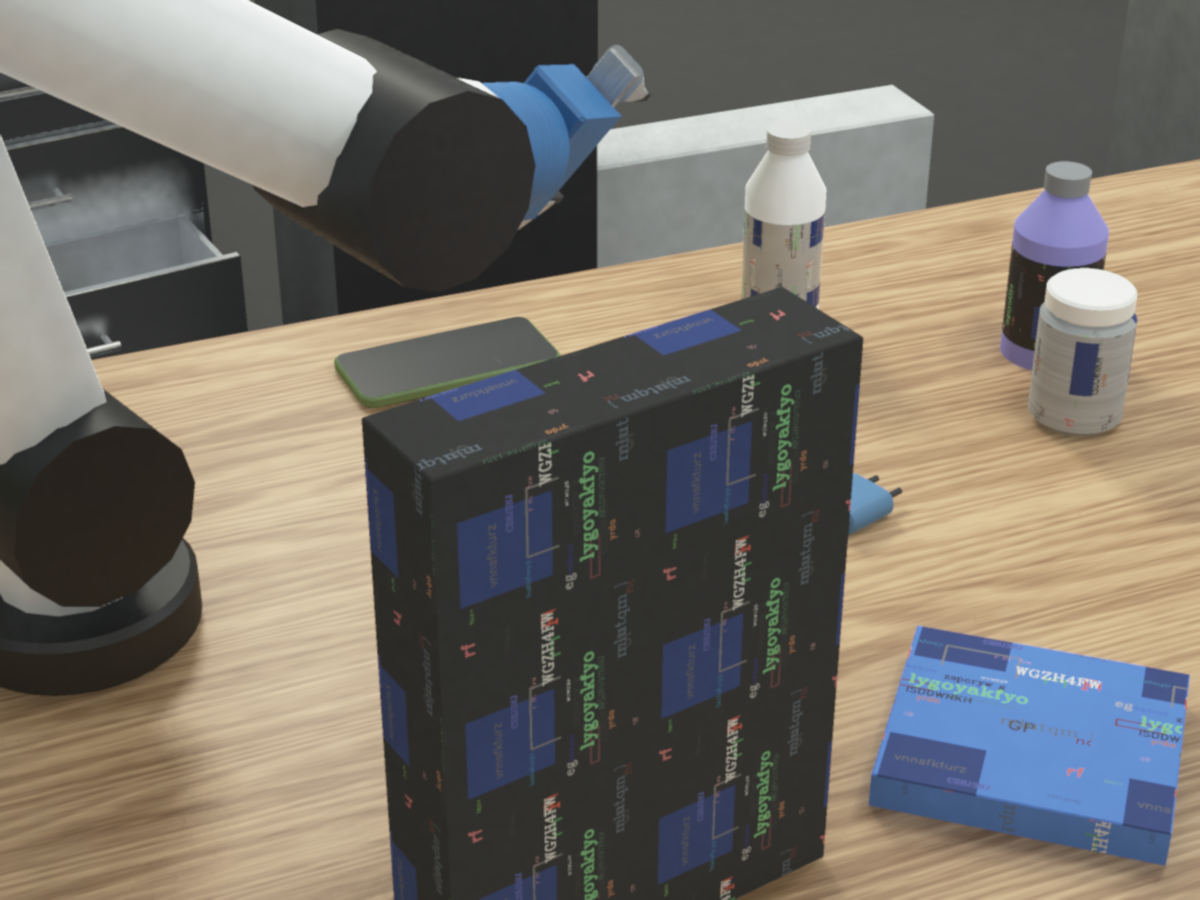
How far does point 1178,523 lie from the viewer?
126.1 centimetres

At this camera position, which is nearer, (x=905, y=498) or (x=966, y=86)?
(x=905, y=498)

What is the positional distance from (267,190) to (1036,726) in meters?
0.477

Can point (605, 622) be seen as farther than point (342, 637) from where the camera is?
No

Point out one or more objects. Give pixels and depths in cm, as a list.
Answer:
- box [617,611]: 84.9 cm
- bottle [1049,252]: 137.6 cm

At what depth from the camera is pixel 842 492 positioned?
895mm

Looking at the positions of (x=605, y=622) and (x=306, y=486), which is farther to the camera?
(x=306, y=486)

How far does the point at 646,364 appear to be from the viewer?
837 millimetres

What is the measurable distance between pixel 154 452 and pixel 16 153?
5.226 ft

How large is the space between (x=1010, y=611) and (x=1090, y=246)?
0.310 metres

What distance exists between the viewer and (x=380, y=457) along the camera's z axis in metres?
0.797

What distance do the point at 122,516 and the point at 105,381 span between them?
34.1 cm

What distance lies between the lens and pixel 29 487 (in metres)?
1.043

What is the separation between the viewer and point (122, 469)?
3.528 feet

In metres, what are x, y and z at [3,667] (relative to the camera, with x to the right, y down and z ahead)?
(-0.318, 0.116, 1.106)

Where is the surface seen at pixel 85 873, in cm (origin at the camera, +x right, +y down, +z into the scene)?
(-24.8, 20.4, 99.8)

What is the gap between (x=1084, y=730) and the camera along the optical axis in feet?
3.474

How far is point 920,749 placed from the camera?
1.046 m
